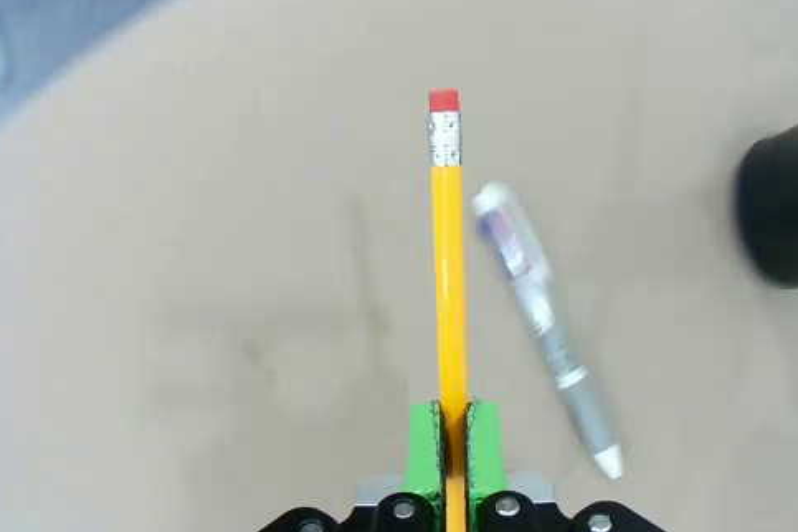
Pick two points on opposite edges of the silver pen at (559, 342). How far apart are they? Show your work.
Physical span ≈ 14.5 cm
Opposite edges: (485, 187), (622, 473)
Span in pixels = sqrt((622 - 485)^2 + (473 - 187)^2) = 317 px
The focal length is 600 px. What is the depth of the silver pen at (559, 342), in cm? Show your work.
Depth = focal length * physical span / span in pixels = 600 * 14.5 / 317 = 27.4 cm
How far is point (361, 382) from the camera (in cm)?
25.6
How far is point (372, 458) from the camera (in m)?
0.25
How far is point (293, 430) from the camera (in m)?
0.25
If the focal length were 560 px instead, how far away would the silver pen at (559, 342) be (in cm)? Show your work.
Depth = focal length * physical span / span in pixels = 560 * 14.5 / 317 = 25.6 cm
